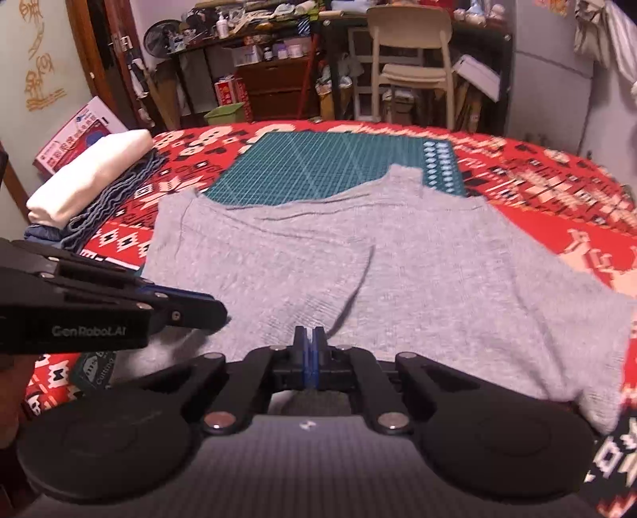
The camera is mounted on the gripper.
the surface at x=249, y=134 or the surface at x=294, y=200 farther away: the surface at x=249, y=134
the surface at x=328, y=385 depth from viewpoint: 9.4cm
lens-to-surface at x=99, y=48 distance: 123.2cm
